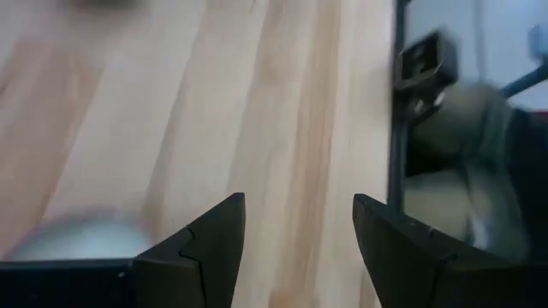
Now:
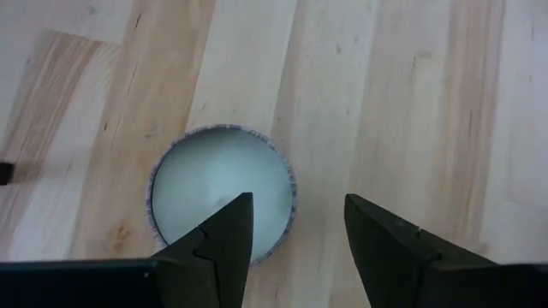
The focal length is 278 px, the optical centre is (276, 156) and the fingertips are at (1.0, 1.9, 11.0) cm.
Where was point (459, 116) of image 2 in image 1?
[301, 196]
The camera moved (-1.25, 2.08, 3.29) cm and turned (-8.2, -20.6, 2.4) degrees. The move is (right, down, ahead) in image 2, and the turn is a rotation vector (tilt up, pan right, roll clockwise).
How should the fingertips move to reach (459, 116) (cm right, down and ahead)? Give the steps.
Match in image 1: (301, 196)
Lens distortion: small
Corrected for the turn = (301, 196) rotated by (8.2, 20.6, -2.4) degrees = (410, 154)
Parallax in x = 410 - 459 = -49 px
Pixels from centre = 410 - 276 = 134 px
Depth = (focal length * move right - pixels from centre * move ahead) / parallax = (278 * (-1.25) - 134 * 3.29) / (-49) = (-347.5 - 440.86) / (-49) = -788.36 / (-49) = 16.1 cm
Right of the camera = (x - centre x) * depth / focal length = (459 - 276) * 16.1 / 278 = 10.6 cm
Down from the camera = (y - centre y) * depth / focal length = (116 - 156) * 16.1 / 278 = -2.3 cm
Offset = (right, down, depth) - fingertips = (10.6, -2.3, 16.1) - (1.0, 1.9, 11.0) = (9.6, -4.2, 5.1) cm
Between the fingers? no
